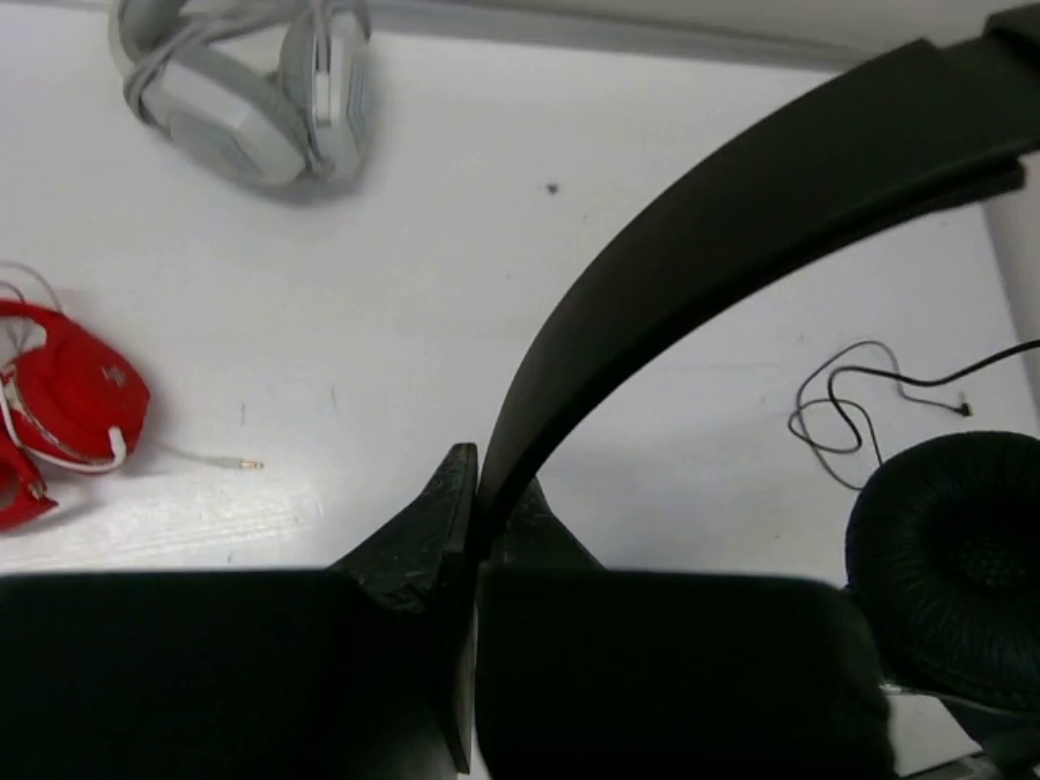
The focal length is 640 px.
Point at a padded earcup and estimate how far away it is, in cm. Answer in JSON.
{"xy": [944, 528], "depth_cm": 15.9}
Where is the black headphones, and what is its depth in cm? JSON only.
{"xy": [922, 130], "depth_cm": 5.8}
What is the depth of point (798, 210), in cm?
6.2
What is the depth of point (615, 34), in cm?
61.9
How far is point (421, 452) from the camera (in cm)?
49.0
